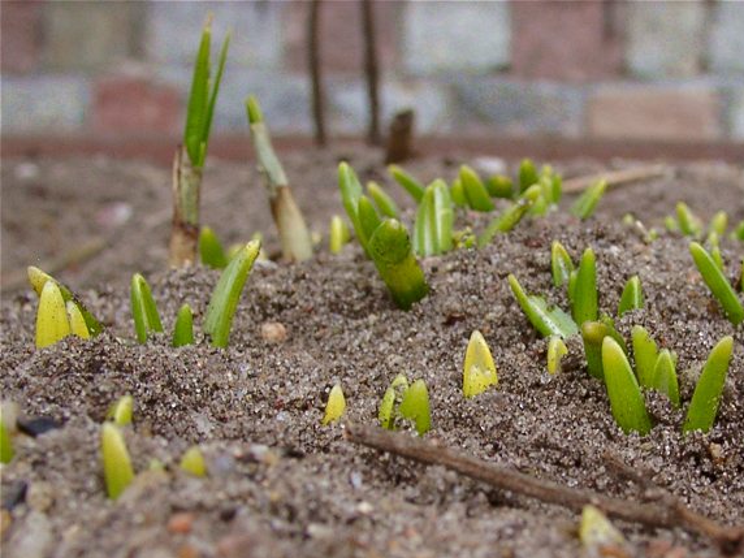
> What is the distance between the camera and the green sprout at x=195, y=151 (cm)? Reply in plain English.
The green sprout at x=195, y=151 is at a depth of 69.7 centimeters.
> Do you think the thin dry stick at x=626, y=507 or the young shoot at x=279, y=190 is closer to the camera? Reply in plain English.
Between the thin dry stick at x=626, y=507 and the young shoot at x=279, y=190, the lens is nearest to the thin dry stick.
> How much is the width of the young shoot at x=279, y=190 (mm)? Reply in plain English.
The young shoot at x=279, y=190 is roughly 10 millimeters across.
